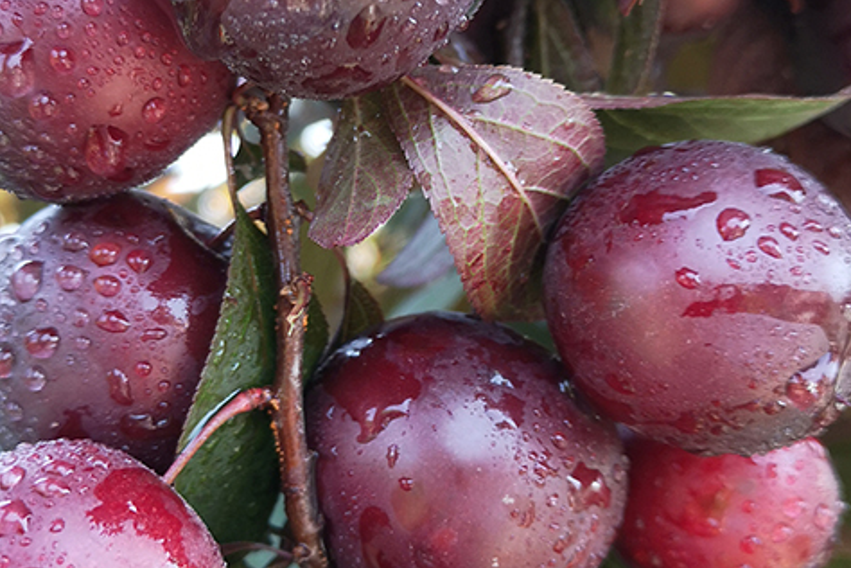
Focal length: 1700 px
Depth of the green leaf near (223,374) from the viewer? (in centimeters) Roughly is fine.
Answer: 17
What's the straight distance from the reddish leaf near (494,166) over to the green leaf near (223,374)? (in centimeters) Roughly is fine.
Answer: 4
